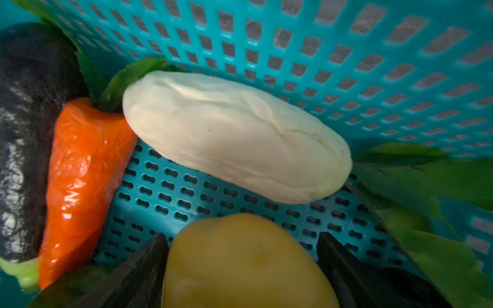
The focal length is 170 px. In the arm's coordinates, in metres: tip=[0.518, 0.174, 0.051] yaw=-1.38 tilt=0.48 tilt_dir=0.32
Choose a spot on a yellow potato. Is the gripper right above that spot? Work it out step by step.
Yellow potato: at (245, 266)
Going straight down, the gripper lands at: (240, 245)
Gap right in the picture ≈ 0.004 m
Gap up in the picture ≈ 0.006 m (measured in the arm's xy plane; from this camera angle, the point appears below the landing spot)
Picture right, in the arm's axes = (cos(yaw), sin(yaw)) = (cos(-1.38), sin(-1.38)) = (0.190, -0.982)
Picture up, in the arm's axes = (-sin(yaw), cos(yaw)) = (0.982, 0.190)
Move = gap right × picture right + gap up × picture up = 0.004 × (0.190, -0.982) + 0.006 × (0.982, 0.190) = (0.007, -0.003) m
Target = tip + move = (0.518, 0.174) + (0.007, -0.003) = (0.525, 0.171) m
Distance to move = √(0.007² + (-0.003)²) = 0.008 m
Lined up (within 0.02 m)? 0.008 < 0.02, so yes
